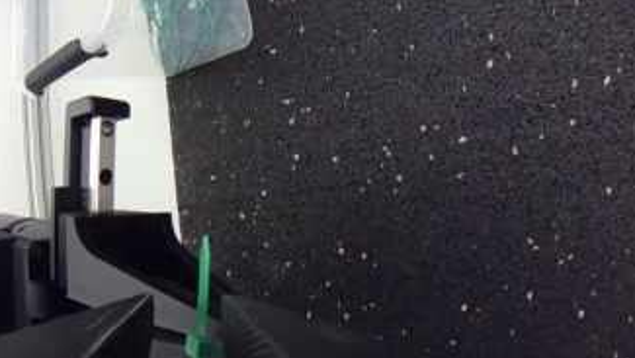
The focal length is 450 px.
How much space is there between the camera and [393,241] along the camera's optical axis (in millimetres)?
351

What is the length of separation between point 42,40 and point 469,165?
403 mm

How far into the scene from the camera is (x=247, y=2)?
0.412 m

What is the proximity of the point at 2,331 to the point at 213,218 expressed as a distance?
31.3cm

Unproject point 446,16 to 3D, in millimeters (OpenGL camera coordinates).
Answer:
(105, 121, -316)

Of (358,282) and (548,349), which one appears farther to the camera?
(358,282)

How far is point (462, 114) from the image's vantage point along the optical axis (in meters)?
0.317

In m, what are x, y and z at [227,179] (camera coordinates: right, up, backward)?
(-0.090, 0.000, -0.440)

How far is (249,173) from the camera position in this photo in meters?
0.426

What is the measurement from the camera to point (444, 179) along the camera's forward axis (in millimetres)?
328

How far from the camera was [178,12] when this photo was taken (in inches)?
13.05

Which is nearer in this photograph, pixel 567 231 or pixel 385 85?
pixel 567 231

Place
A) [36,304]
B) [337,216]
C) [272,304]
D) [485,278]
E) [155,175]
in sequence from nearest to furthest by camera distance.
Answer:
[36,304] < [485,278] < [337,216] < [272,304] < [155,175]

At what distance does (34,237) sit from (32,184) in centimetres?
62.5

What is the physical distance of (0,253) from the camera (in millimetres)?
140

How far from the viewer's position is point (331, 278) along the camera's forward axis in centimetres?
38.2

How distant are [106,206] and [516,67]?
0.280 meters

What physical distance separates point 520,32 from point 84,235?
0.303 meters

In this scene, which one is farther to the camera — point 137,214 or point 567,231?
point 567,231

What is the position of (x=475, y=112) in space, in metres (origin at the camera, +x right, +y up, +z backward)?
(0.119, 0.047, -0.311)

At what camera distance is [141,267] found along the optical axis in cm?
16.0

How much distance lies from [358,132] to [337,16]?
100 mm

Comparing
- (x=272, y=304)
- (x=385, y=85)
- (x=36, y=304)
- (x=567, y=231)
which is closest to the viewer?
(x=36, y=304)
